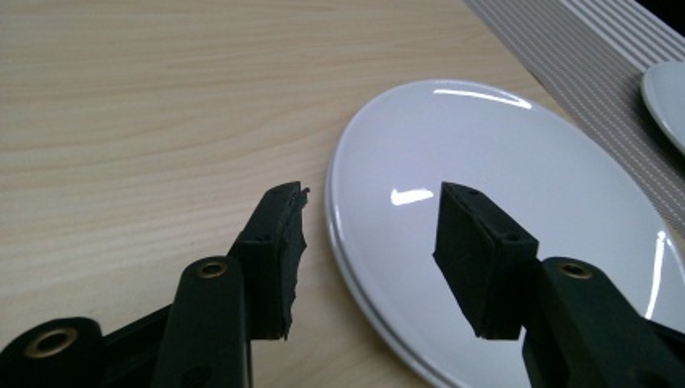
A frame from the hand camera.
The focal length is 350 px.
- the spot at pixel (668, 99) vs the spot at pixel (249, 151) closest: the spot at pixel (249, 151)
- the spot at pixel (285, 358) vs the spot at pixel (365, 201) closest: the spot at pixel (285, 358)
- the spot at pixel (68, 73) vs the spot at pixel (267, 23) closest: the spot at pixel (68, 73)
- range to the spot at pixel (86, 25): 236 millimeters
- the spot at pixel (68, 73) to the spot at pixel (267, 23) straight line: 141 millimeters
